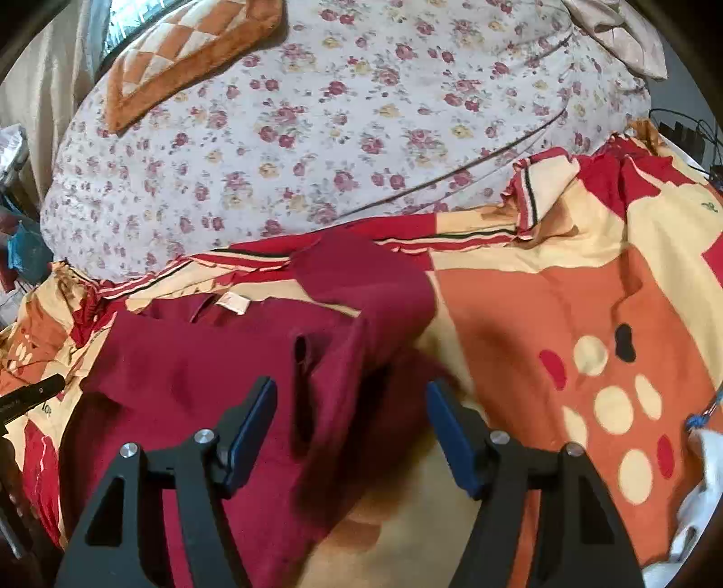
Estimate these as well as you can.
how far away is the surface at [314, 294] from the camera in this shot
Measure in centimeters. 26.3 cm
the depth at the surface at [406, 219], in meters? 0.318 m
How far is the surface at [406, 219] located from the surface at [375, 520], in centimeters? 30.4 cm
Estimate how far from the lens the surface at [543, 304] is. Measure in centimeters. 20.2 cm
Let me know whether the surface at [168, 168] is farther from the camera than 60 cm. no
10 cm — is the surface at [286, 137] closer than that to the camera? no
